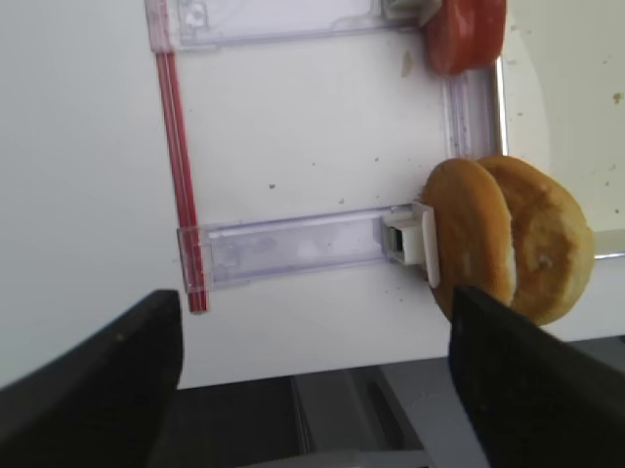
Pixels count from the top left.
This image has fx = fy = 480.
The camera sees point (x=352, y=357) at a depth of 30.0 centimetres.
Relative to the camera, point (x=592, y=112) sits at a depth of 29.2 centimetres.
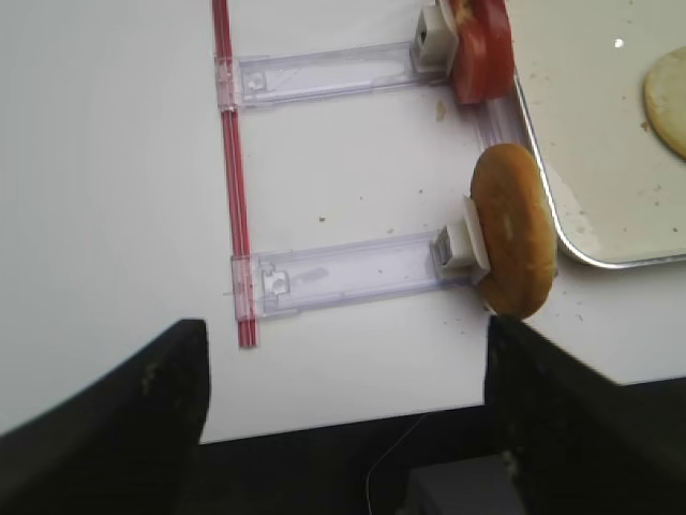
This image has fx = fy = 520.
The camera sees point (x=170, y=219) at a depth of 32.7 centimetres.
Relative to the camera, point (x=146, y=249) sits at a depth of 32.2 centimetres.
